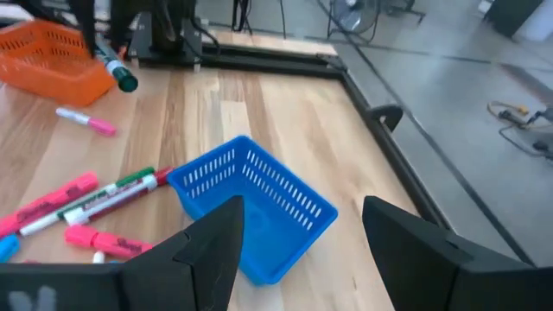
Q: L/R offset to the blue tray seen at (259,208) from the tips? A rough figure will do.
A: Roughly 3cm left.
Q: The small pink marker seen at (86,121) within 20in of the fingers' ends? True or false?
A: True
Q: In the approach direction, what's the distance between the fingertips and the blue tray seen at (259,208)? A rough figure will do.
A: 21cm along the approach axis.
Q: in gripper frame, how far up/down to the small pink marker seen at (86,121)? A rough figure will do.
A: It's 3cm down in the gripper's frame.
